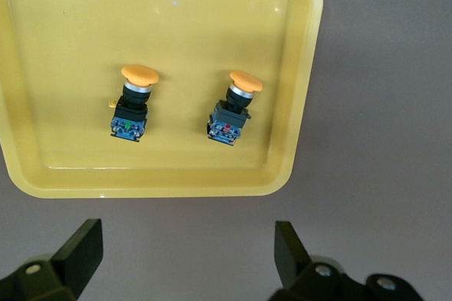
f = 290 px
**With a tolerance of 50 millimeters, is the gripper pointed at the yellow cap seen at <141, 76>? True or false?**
False.

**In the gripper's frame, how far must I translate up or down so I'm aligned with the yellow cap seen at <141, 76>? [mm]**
Up by 88 millimeters.

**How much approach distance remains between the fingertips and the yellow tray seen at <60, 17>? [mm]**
152 millimeters.

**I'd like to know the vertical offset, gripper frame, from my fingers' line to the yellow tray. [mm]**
Up by 148 millimeters.

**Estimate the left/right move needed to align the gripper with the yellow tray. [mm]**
Left by 141 millimeters.

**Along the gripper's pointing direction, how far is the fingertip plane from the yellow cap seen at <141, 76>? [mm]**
148 millimeters.

